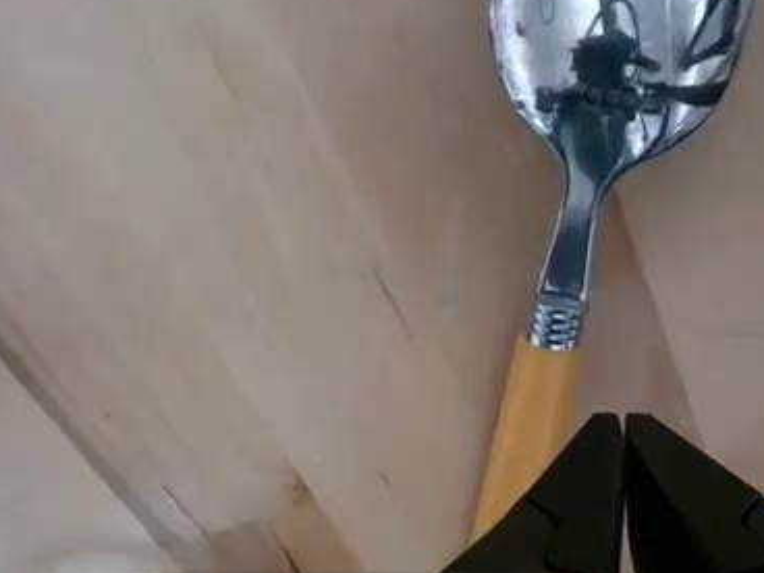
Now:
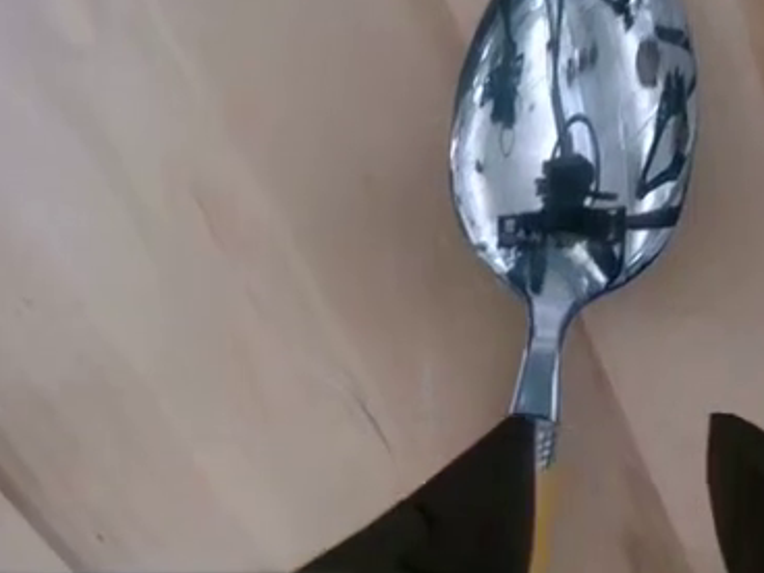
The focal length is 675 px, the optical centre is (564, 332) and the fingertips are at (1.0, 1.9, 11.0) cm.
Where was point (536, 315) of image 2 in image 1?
[572, 178]
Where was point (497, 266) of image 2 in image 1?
[536, 126]
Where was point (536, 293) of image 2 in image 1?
[573, 158]
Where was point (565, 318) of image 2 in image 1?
[601, 186]
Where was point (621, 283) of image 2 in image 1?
[660, 152]
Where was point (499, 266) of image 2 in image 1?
[538, 127]
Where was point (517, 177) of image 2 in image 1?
[558, 45]
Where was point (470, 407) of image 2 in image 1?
[495, 286]
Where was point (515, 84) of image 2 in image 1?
out of view
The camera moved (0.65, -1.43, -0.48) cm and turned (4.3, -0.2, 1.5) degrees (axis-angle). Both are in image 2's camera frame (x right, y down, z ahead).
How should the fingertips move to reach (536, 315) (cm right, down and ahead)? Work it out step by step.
In image 1: (572, 178)
Lens distortion: small
Corrected for the turn = (572, 178) rotated by (-4.3, 0.2, -1.5) degrees = (571, 230)
Shift in y = 230 - 315 = -85 px
Pixels from centre = 230 - 332 = -102 px
Depth = (focal length * move down - pixels from centre * move ahead) / shift = (675 * (-1.43) - (-102) * (-0.48)) / (-85) = (-965.25 - 48.96) / (-85) = -1014.21 / (-85) = 11.9 cm
Right of the camera = (x - centre x) * depth / focal length = (536 - 564) * 11.9 / 675 = -0.5 cm
Down from the camera = (y - centre y) * depth / focal length = (315 - 332) * 11.9 / 675 = -0.3 cm
Offset = (right, down, depth) - fingertips = (-0.5, -0.3, 11.9) - (1.0, 1.9, 11.0) = (-1.5, -2.2, 0.9) cm
Is that point where the fingertips would close? no
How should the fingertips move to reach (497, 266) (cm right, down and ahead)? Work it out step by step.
In image 1: (536, 126)
Lens distortion: small
Corrected for the turn = (536, 126) rotated by (-4.3, 0.2, -1.5) degrees = (534, 181)
Shift in y = 181 - 266 = -85 px
Pixels from centre = 181 - 332 = -151 px
Depth = (focal length * move down - pixels from centre * move ahead) / shift = (675 * (-1.43) - (-151) * (-0.48)) / (-85) = (-965.25 - 72.48) / (-85) = -1037.73 / (-85) = 12.2 cm
Right of the camera = (x - centre x) * depth / focal length = (497 - 564) * 12.2 / 675 = -1.2 cm
Down from the camera = (y - centre y) * depth / focal length = (266 - 332) * 12.2 / 675 = -1.2 cm
Offset = (right, down, depth) - fingertips = (-1.2, -1.2, 12.2) - (1.0, 1.9, 11.0) = (-2.2, -3.1, 1.2) cm
Is that point where the fingertips would close? no
